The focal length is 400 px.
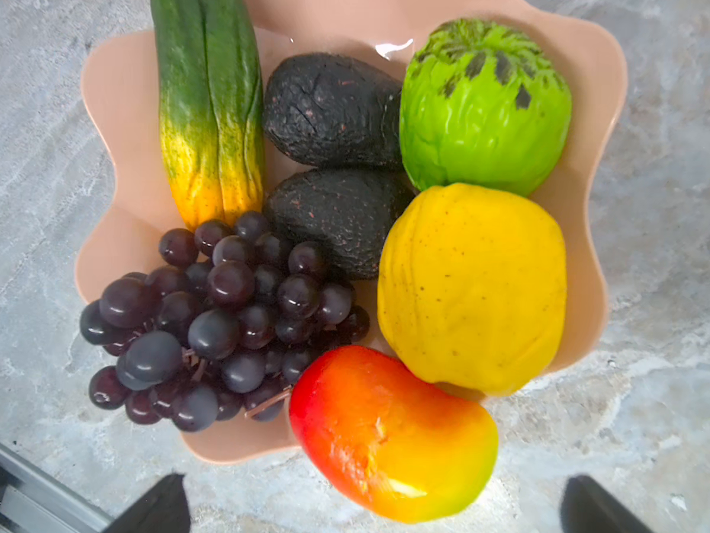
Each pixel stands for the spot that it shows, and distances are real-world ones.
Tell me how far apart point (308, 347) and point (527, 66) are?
139 mm

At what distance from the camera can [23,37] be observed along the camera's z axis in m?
0.302

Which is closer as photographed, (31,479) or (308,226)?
(308,226)

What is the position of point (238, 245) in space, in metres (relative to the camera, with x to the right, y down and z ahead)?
(-0.050, -0.008, 0.180)

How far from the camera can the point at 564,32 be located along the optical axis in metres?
0.157

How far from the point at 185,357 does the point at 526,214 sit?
14.9 centimetres

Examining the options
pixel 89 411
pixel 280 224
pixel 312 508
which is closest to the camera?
pixel 280 224

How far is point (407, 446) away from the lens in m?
0.135

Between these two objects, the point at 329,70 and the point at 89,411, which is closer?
the point at 329,70

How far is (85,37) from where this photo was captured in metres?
0.290

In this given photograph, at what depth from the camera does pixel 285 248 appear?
0.191m

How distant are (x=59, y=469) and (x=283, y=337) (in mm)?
235

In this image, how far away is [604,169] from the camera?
0.206 metres

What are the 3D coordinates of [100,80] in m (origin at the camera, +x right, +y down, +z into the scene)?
(-0.121, -0.083, 0.202)

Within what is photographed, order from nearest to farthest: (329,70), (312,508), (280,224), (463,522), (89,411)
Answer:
1. (329,70)
2. (280,224)
3. (463,522)
4. (312,508)
5. (89,411)

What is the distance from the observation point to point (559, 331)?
136 mm

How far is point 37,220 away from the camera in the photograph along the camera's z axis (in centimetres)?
30.0

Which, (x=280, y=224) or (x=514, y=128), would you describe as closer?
(x=514, y=128)

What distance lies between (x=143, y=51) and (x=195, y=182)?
0.065 metres

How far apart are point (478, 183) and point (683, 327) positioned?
0.149 metres

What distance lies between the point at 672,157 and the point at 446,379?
174 millimetres

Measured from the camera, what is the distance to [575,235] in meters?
0.162

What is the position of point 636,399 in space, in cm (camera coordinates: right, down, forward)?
(15.3, 6.7, 20.4)
